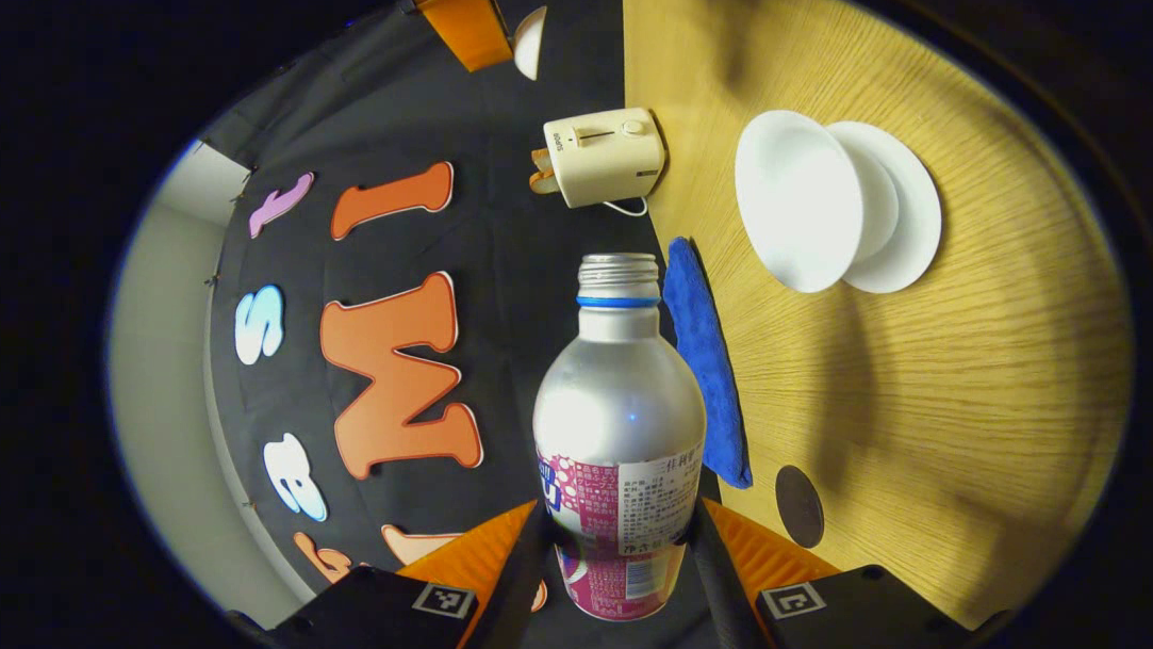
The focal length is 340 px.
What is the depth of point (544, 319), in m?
0.556
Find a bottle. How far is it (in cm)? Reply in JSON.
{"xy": [621, 402], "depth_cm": 9.1}
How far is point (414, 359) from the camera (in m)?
0.511
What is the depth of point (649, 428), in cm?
9.1
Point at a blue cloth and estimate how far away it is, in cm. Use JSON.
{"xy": [687, 295], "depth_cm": 42.8}
